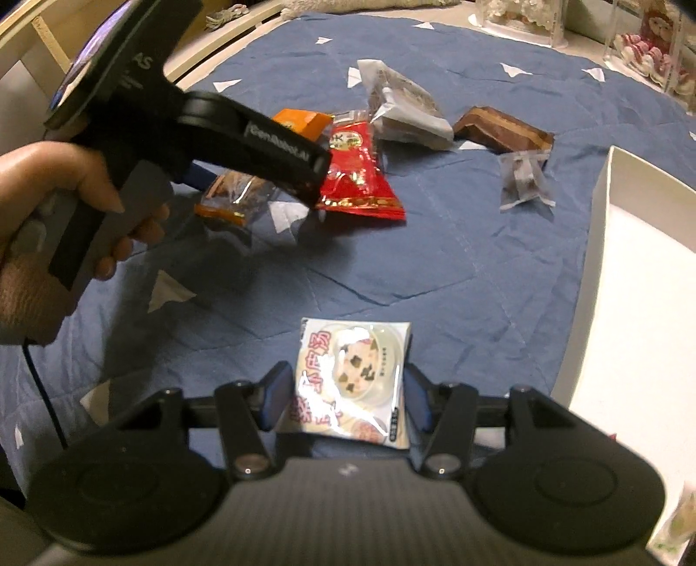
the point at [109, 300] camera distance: 21.0 centimetres
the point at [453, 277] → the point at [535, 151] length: 13.4 centimetres
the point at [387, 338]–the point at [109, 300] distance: 22.4 centimetres
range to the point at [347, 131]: 23.2 centimetres
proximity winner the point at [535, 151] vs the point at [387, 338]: the point at [387, 338]
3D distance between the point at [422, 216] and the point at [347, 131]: 9.2 centimetres
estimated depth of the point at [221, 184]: 23.0 centimetres
